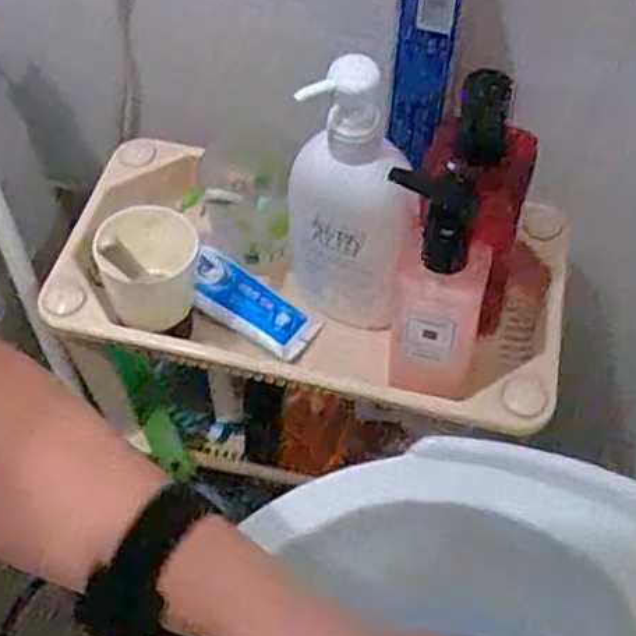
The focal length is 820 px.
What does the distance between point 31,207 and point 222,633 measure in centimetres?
59.4

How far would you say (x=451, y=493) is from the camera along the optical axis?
0.58m

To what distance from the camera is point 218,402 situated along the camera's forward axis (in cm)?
81.1

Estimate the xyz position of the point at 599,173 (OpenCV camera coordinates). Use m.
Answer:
(0.222, -0.115, 0.638)

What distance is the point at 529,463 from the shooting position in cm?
57.5

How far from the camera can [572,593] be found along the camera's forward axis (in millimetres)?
550

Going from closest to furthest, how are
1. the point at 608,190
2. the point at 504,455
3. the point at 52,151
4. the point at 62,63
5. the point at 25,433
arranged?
1. the point at 25,433
2. the point at 504,455
3. the point at 608,190
4. the point at 62,63
5. the point at 52,151

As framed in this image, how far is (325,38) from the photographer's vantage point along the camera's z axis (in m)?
0.62

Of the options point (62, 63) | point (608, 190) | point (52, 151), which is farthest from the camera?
point (52, 151)

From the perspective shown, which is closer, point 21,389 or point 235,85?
point 21,389

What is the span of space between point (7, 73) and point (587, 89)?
525 mm

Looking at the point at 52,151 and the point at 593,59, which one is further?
the point at 52,151

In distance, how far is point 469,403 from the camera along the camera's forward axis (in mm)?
589

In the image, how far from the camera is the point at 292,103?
27.43 inches

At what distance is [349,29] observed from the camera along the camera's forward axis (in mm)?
596

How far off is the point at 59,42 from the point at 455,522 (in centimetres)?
53.0

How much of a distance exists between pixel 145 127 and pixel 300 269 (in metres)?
0.24

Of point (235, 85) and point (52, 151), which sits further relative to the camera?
point (52, 151)

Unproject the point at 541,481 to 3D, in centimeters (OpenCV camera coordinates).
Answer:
(15.4, 11.2, 56.8)

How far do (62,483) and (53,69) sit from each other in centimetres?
51.5

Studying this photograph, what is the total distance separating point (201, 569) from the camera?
341 mm

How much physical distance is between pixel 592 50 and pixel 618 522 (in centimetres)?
31.2

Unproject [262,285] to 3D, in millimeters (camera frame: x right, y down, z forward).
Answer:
(-46, -28, 685)
